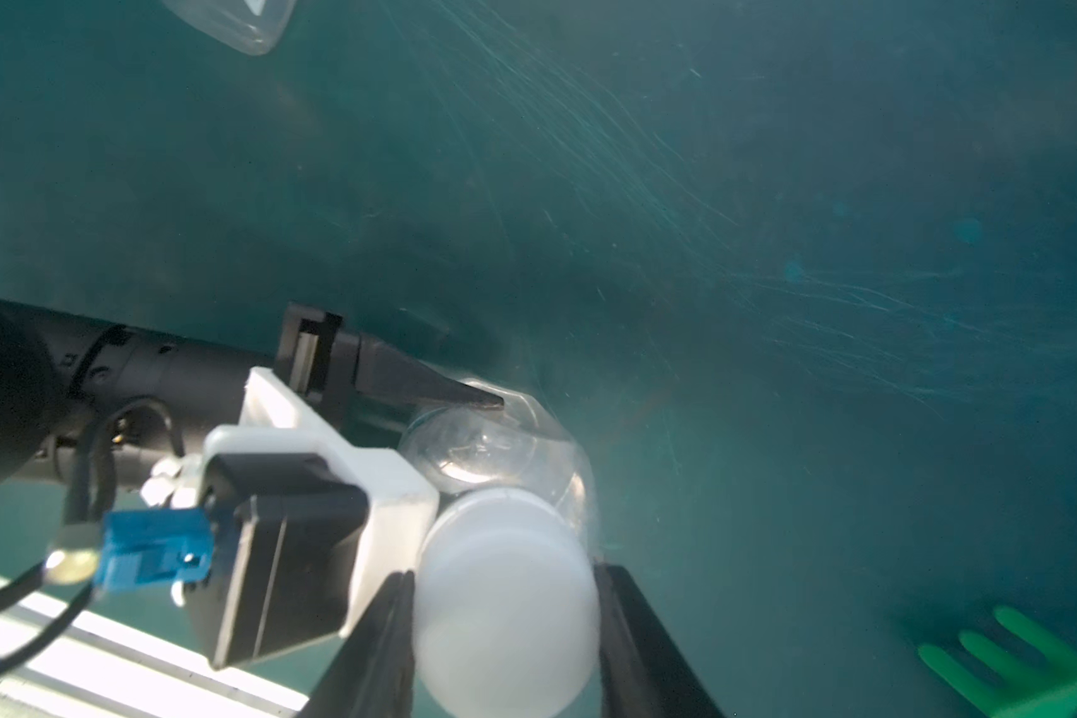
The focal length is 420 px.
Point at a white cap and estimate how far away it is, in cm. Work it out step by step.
Position in the image: (503, 610)
Edge pixels: (414, 609), (598, 609)
Apparent span = 598 - 414 = 184 px
Real span ≈ 3.8 cm
Distance = focal length · real span / apparent span = 420 · 3.8 / 184 = 8.7 cm
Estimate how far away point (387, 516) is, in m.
0.10
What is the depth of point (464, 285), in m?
0.25
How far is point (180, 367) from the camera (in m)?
0.15
